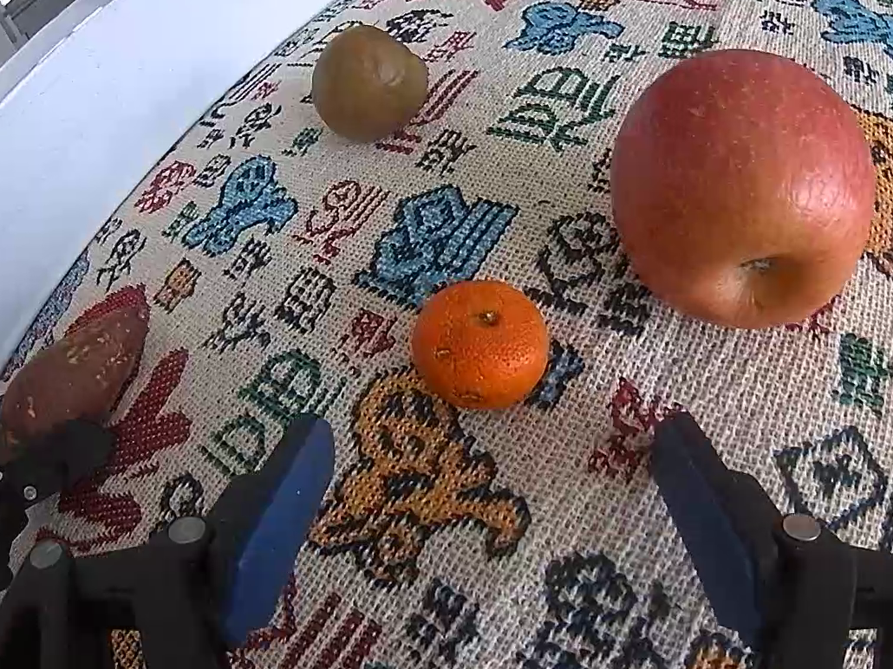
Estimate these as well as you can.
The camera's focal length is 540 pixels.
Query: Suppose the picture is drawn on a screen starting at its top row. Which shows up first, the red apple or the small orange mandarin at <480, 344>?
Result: the red apple
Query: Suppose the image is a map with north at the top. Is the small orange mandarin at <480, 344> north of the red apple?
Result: no
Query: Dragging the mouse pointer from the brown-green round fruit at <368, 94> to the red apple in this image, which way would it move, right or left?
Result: right
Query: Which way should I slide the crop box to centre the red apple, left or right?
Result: right
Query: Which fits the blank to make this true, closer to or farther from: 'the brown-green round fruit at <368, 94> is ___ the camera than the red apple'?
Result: farther from
